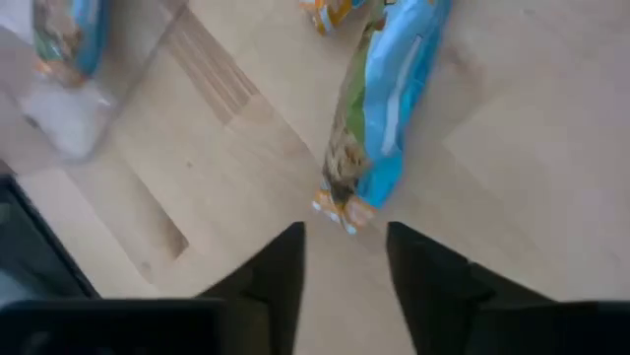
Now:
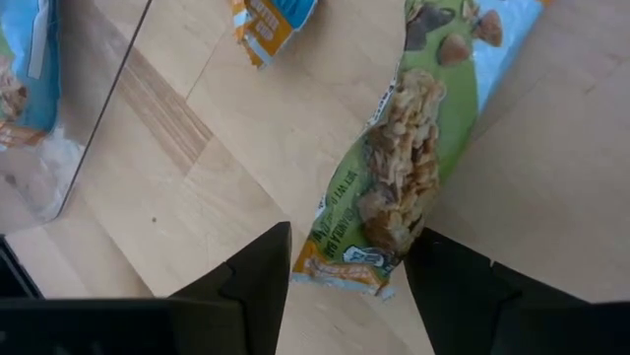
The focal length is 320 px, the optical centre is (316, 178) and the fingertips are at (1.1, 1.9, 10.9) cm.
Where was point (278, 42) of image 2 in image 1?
[340, 16]
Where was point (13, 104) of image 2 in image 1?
[71, 45]
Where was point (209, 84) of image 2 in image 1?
[258, 46]
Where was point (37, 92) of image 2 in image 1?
[89, 38]
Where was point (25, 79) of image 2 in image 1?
[82, 24]
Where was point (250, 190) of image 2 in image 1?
[286, 139]
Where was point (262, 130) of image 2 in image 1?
[305, 89]
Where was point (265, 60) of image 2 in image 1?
[327, 27]
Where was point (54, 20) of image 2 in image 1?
out of view
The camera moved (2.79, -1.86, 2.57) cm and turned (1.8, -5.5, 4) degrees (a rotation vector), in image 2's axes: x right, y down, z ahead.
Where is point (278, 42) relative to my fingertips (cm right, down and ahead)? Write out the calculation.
In image 1: (340, 16)
Lens distortion: small
With the camera's turn undone = (340, 16) rotated by (-1.8, 5.5, -4) degrees = (360, 25)
Disparity in x = 360 − 278 = 82 px
Pixels from centre = 360 − 316 = 44 px
Depth = (focal length × move right − pixels from centre × move ahead) / disparity = (320 × 2.79 − 44 × 2.57) / 82 = (892.8 − 113.08) / 82 = 779.72 / 82 = 9.5 cm
Right of the camera = (x − centre x) × depth / focal length = (278 − 316) × 9.5 / 320 = -1.1 cm
Down from the camera = (y − centre y) × depth / focal length = (42 − 178) × 9.5 / 320 = -4.0 cm
From the fingertips = (right, down, depth) − fingertips = (-1.1, -4.0, 9.5) − (1.1, 1.9, 10.9) = (-2.2, -5.9, -1.4) cm
Between the fingers? no
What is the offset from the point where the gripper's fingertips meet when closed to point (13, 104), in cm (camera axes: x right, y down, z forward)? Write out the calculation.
In image 1: (71, 45)
Lens distortion: small
With the camera's turn undone = (71, 45) rotated by (-1.8, 5.5, -4) degrees = (111, 80)
Disparity in x = 111 − 13 = 98 px
Pixels from centre = 111 − 316 = -205 px
Depth = (focal length × move right − pixels from centre × move ahead) / disparity = (320 × 2.79 − (-205) × 2.57) / 98 = (892.8 − (-526.85)) / 98 = 1419.65 / 98 = 14.5 cm
Right of the camera ≈ -13.9 cm
Down from the camera ≈ -3.4 cm
From the fingertips = (right, down, depth) − fingertips = (-13.9, -3.4, 14.5) − (1.1, 1.9, 10.9) = (-15.0, -5.3, 3.6) cm
Between the fingers? no
